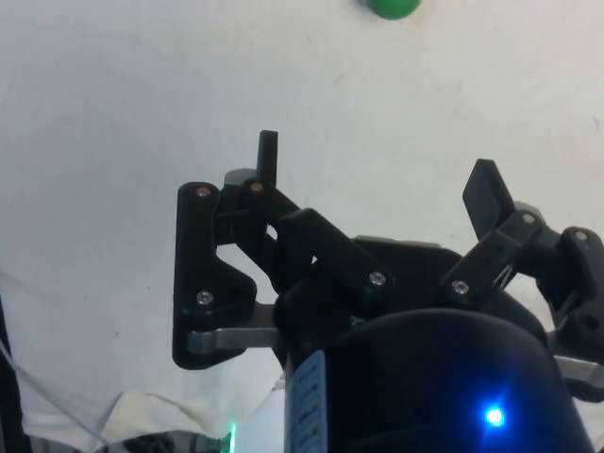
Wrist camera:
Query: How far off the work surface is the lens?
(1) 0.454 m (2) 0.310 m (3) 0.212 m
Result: (1) 0.454 m
